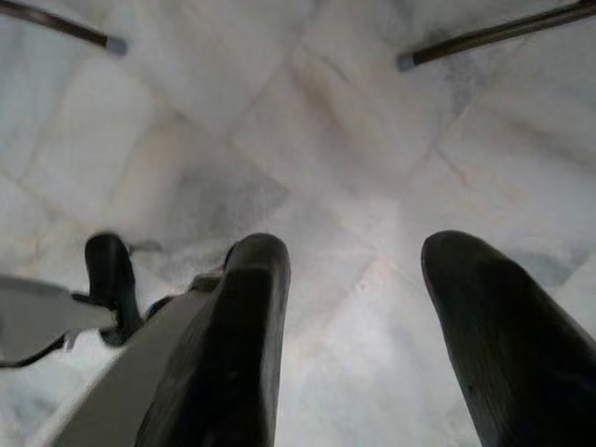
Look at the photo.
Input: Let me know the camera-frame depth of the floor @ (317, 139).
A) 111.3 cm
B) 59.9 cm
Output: B
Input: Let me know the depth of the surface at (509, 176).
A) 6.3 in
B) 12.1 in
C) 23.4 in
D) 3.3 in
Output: C
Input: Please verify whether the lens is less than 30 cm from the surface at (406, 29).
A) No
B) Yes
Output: A
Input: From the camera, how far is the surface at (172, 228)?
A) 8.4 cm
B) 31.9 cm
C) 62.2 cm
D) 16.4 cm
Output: C
